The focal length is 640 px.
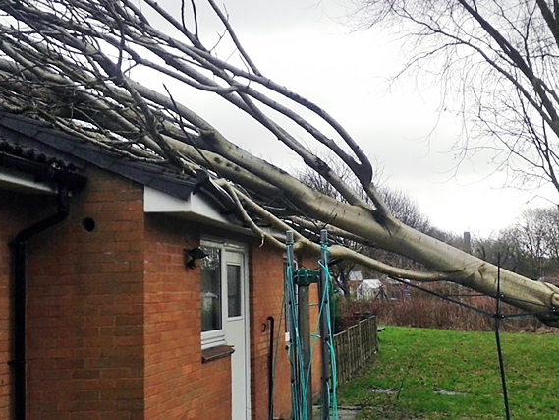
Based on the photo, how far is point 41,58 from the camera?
5.68 meters

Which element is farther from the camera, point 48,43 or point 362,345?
point 362,345

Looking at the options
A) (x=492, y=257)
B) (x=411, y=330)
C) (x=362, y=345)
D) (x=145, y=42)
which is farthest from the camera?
(x=492, y=257)

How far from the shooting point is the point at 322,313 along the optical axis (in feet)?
13.8

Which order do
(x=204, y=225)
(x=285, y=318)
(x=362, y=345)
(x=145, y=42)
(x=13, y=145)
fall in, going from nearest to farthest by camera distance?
(x=13, y=145)
(x=145, y=42)
(x=204, y=225)
(x=285, y=318)
(x=362, y=345)

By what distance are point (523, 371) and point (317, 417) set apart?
7044mm

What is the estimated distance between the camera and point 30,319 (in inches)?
221

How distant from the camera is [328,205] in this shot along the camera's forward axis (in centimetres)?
611

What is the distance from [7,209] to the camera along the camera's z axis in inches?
210

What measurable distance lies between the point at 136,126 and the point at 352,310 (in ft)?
61.5

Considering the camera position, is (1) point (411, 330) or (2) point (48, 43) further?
(1) point (411, 330)

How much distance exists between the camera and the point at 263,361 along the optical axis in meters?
8.96

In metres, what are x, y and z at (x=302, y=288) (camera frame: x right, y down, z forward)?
(0.15, 0.53, 4.32)

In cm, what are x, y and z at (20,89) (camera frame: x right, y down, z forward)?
(-254, -118, 634)

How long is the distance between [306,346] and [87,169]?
2.69 m

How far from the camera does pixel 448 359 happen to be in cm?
1689

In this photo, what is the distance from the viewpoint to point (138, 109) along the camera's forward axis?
580 cm

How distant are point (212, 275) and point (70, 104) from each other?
2680mm

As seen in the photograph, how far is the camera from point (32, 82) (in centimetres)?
582

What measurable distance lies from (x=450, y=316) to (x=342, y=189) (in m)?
21.7

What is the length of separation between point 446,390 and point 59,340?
902 cm

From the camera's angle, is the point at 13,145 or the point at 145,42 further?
the point at 145,42

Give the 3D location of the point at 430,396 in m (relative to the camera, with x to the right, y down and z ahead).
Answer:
(2.80, 3.46, 11.86)
